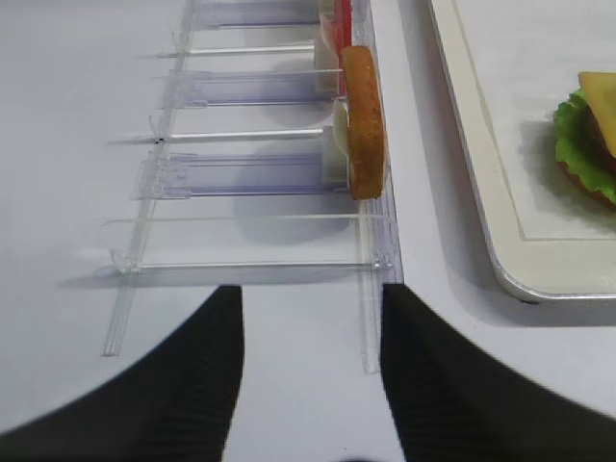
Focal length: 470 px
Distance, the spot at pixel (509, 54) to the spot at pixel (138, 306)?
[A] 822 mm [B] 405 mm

[B]

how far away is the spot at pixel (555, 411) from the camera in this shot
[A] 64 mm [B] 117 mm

[A]

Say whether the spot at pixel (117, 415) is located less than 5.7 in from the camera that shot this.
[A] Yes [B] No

[A]

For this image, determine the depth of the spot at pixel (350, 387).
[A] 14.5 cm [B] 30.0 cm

[B]

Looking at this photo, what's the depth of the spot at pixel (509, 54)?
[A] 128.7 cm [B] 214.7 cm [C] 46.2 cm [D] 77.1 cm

[C]

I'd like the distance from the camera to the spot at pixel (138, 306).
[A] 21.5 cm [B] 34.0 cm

[B]

